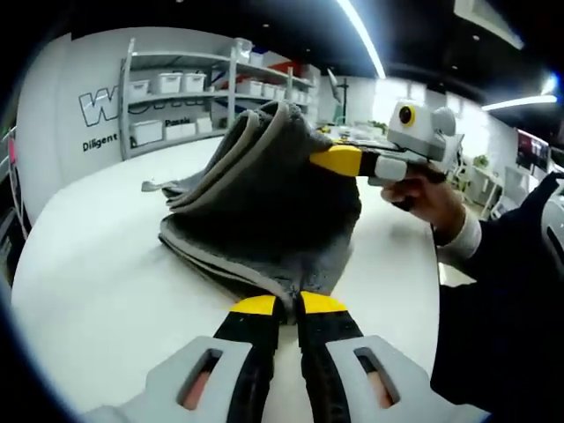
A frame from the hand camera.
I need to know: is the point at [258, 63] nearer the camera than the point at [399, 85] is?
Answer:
yep
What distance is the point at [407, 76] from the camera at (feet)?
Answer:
11.2 ft
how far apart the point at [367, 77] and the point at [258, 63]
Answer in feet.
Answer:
12.7 ft
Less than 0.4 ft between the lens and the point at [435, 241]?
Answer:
nope
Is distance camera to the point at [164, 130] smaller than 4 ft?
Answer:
nope
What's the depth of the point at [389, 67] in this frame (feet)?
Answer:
11.1 ft
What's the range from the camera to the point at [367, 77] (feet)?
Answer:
13.8 ft
